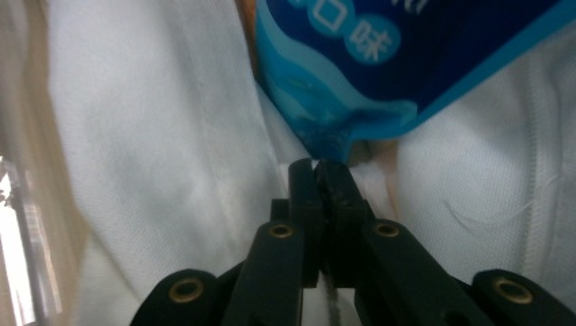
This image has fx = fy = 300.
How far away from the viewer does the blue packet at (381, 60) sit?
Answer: 9.8 cm
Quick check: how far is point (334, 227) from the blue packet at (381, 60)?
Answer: 5.8 cm
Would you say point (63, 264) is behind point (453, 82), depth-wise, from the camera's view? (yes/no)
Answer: Yes
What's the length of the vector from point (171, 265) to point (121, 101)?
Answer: 6.8 cm
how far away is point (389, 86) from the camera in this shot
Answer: 10.4 cm
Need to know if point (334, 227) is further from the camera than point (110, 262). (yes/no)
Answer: No
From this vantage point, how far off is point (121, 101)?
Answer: 11.8 cm
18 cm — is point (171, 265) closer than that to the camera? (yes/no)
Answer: Yes
